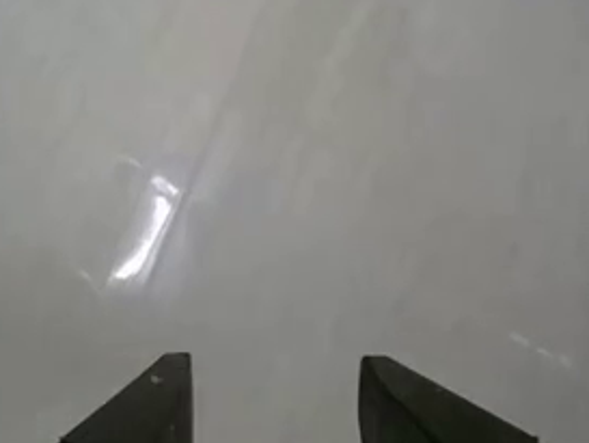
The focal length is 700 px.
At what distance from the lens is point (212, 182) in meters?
0.249

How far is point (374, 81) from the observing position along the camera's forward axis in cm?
27.7

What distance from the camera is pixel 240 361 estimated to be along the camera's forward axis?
0.248 metres

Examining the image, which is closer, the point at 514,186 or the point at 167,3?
the point at 167,3

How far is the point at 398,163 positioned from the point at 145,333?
0.117m

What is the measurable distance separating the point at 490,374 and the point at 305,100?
133 mm

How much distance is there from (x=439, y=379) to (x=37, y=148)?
0.175m

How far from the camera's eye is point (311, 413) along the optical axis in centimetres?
25.8

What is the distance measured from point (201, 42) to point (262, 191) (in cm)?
5.7

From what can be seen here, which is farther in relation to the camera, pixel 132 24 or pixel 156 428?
pixel 132 24

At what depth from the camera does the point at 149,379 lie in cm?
9.3

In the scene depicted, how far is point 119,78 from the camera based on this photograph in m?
0.238

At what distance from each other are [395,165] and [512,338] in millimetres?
87

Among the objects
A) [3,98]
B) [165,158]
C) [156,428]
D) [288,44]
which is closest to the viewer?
[156,428]

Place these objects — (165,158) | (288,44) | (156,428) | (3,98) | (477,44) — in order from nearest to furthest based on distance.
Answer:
(156,428)
(3,98)
(165,158)
(288,44)
(477,44)

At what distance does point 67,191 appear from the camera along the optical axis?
0.229m

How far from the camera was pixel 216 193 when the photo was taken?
0.249 meters

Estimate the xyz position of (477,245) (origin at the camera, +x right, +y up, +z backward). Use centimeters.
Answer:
(7.3, -1.0, -29.1)

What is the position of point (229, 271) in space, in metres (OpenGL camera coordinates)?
(-0.024, -0.018, -0.249)

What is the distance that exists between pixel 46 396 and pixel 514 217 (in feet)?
0.647

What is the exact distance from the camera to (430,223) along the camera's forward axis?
283 mm

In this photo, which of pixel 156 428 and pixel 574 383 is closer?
pixel 156 428

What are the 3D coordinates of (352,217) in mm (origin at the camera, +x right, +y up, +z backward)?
(21, 1, -270)
